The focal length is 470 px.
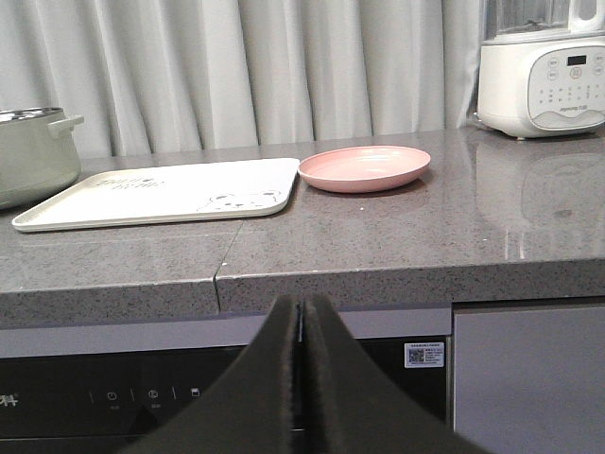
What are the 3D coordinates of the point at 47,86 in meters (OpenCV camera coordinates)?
(-0.571, -0.285, 1.061)

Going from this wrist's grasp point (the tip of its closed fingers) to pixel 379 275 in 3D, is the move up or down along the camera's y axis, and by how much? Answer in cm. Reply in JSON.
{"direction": "down", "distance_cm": 2.9}

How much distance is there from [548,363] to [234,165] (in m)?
0.575

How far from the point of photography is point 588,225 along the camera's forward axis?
481mm

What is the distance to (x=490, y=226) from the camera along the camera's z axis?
1.651ft

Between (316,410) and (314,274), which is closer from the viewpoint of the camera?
(316,410)

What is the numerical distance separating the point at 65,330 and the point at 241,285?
7.64 inches

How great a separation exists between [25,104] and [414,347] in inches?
39.81

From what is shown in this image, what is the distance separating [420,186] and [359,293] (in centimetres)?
25.8

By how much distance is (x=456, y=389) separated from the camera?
1.610ft

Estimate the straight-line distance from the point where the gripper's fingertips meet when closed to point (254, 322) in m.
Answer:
0.362

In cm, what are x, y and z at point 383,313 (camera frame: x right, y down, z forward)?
(8.1, 10.0, 46.8)

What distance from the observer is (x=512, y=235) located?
475mm

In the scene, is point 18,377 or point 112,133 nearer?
point 18,377

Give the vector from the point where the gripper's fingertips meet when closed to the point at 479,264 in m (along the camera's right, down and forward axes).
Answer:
(0.162, 0.017, 0.308)

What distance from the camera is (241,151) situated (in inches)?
39.94

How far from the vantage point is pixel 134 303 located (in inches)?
18.25

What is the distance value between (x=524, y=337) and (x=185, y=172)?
60.0 cm

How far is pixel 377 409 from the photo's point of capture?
7.0 cm

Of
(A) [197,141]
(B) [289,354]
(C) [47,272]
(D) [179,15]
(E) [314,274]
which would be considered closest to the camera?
(B) [289,354]

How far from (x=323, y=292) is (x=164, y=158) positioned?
681 millimetres

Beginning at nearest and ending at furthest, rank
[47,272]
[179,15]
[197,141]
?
[47,272] < [179,15] < [197,141]

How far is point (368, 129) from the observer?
103.4 centimetres

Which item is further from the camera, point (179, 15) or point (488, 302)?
point (179, 15)

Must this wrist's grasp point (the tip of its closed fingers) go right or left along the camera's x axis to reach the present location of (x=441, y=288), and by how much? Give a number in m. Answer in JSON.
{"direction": "right", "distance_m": 0.131}

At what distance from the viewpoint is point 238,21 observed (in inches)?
38.02

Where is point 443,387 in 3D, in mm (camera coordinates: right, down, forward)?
(149, 183, 495)
